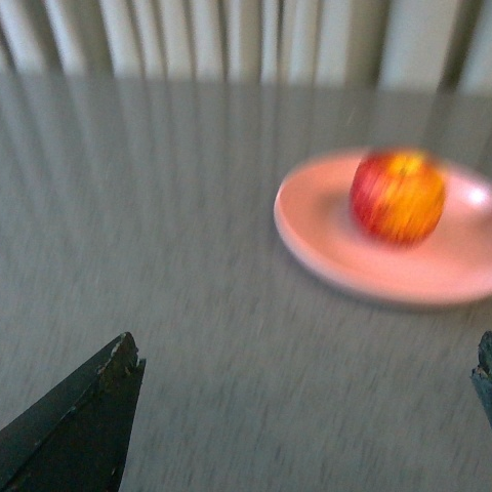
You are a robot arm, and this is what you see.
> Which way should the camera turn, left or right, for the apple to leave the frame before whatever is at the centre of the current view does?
left
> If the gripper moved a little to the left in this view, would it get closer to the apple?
no
